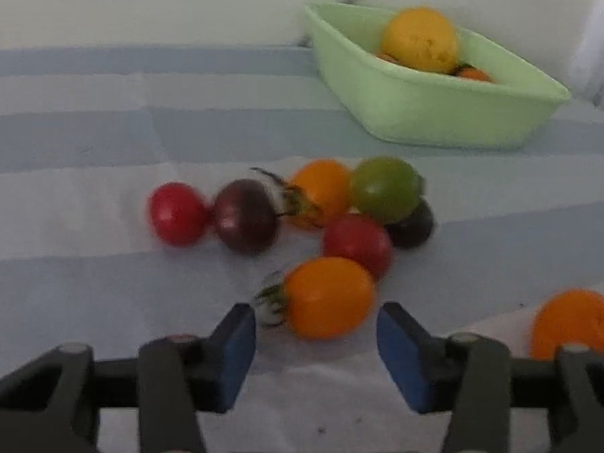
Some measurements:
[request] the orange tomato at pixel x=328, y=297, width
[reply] 3.0 cm.
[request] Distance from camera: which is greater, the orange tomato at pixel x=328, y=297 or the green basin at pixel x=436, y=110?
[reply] The green basin.
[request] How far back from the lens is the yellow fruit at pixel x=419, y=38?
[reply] 37.9 cm.
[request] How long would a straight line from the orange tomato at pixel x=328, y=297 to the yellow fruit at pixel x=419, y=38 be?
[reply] 27.9 cm.
